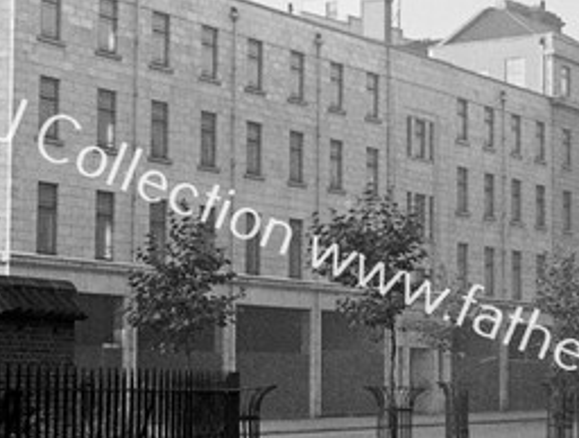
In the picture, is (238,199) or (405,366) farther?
(405,366)

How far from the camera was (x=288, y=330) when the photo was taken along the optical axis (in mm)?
53893

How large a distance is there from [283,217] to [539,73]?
23850 millimetres

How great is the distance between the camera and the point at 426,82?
60912mm

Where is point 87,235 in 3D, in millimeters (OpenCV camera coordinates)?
(-5940, 499, 44359)

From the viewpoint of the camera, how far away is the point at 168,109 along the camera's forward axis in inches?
1885

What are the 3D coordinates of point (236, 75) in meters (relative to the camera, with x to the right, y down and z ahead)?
(-1.77, -4.78, 50.54)

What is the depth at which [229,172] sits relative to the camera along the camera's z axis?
1975 inches

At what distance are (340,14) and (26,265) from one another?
29287mm

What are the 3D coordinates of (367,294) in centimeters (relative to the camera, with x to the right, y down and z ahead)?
(192, 187, 3725)

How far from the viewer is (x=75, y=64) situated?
145 feet

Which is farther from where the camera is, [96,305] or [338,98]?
[338,98]

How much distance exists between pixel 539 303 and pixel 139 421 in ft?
155

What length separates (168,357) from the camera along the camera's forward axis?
46.4 metres

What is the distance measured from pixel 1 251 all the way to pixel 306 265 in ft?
48.3

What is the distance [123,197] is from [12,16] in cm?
671

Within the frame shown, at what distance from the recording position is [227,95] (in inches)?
1977

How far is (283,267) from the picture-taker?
5279cm

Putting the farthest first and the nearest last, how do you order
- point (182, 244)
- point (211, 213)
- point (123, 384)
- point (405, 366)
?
point (405, 366) > point (211, 213) > point (182, 244) > point (123, 384)

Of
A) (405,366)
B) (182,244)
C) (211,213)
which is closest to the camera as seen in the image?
(182,244)

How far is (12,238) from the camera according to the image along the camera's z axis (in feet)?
137

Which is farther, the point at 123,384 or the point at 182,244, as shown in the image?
the point at 182,244

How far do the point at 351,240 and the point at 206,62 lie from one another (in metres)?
13.7
